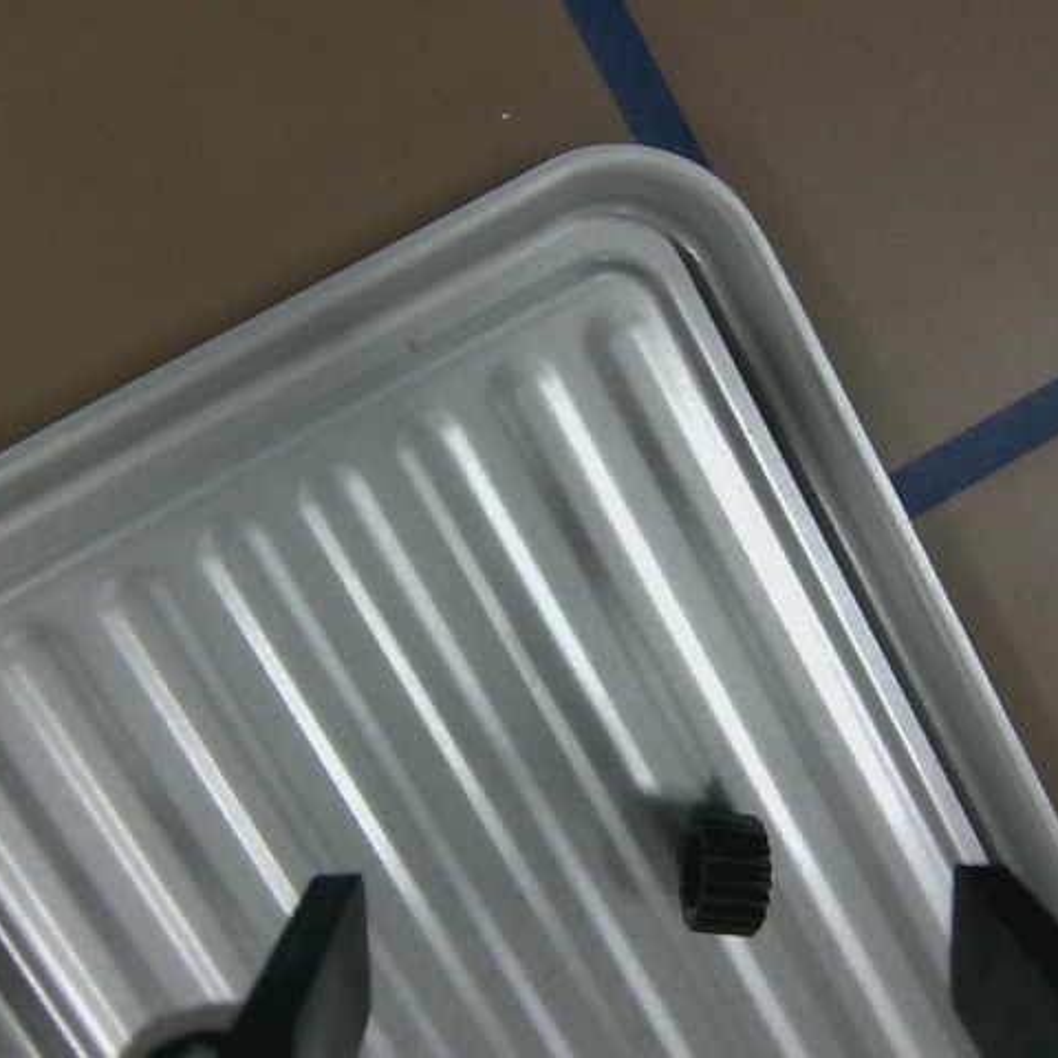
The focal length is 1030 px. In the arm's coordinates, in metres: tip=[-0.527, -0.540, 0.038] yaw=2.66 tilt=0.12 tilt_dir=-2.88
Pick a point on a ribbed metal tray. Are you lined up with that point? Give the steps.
Ribbed metal tray: at (508, 552)
Spot straight below the gripper: (620, 817)
Gap right in the picture ~ -0.021 m
Gap up in the picture ~ 0.052 m
Picture right, in the arm's axes = (cos(yaw), sin(yaw)) = (cos(2.66), sin(2.66)) = (-0.886, 0.463)
Picture up, in the arm's axes = (-sin(yaw), cos(yaw)) = (-0.463, -0.886)
Move = gap right * picture right + gap up * picture up = -0.021 * (-0.886, 0.463) + 0.052 * (-0.463, -0.886) = (-0.005, -0.056) m
Target = tip + move = (-0.527, -0.540) + (-0.005, -0.056) = (-0.532, -0.596) m
Length of the move = sqrt((-0.005)**2 + (-0.056)**2) = 0.056 m
Lined up (within 0.02 m)? 0.056 >= 0.02, so no
